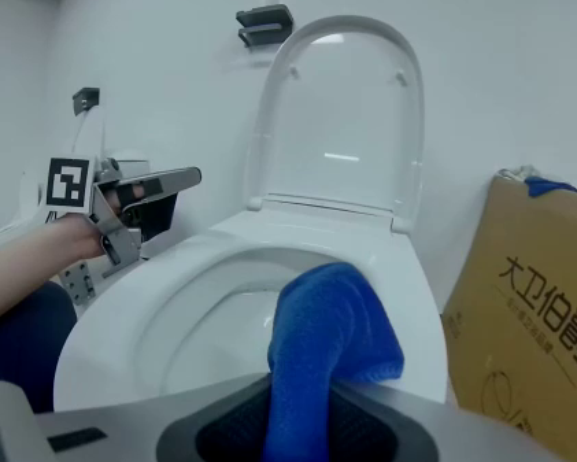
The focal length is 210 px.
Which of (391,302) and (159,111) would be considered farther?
(159,111)

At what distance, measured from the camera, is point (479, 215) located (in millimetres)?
558

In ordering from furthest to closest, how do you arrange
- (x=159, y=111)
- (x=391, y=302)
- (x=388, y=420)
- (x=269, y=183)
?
(x=159, y=111), (x=269, y=183), (x=391, y=302), (x=388, y=420)

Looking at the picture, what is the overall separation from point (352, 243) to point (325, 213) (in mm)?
121

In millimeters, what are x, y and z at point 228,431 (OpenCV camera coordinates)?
(-23, 68, 50)

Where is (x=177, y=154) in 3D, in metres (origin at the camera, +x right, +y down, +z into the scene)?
(-0.473, -0.343, 0.842)

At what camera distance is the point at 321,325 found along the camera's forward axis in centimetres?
8.9

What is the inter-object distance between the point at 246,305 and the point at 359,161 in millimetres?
405

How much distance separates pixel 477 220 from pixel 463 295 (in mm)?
270

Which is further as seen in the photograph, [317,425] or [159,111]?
[159,111]

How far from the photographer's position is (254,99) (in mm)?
692

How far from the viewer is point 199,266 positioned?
263 mm

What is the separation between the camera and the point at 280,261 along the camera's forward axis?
0.401 meters

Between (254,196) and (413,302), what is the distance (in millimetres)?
431

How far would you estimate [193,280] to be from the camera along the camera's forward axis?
0.855 ft

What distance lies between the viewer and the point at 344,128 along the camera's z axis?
465 mm

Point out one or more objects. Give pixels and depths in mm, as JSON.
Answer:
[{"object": "cloth", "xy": [317, 348], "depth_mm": 81}, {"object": "seat", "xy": [426, 313], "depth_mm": 159}]

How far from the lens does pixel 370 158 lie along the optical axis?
451mm
